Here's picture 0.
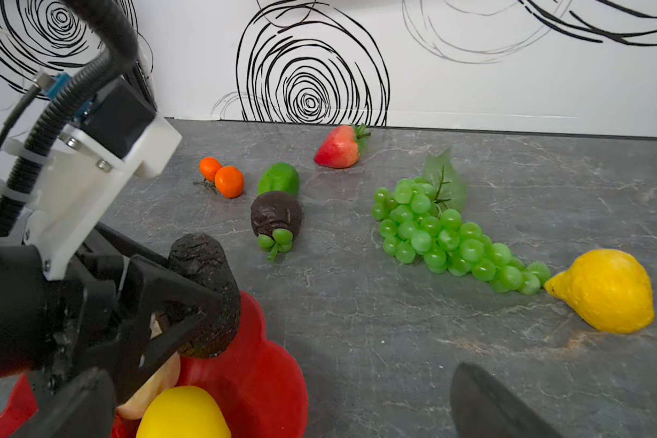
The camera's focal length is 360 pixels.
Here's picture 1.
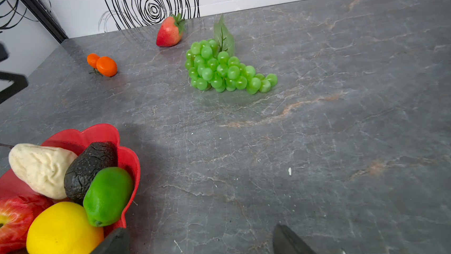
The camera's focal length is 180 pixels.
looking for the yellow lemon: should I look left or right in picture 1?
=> left
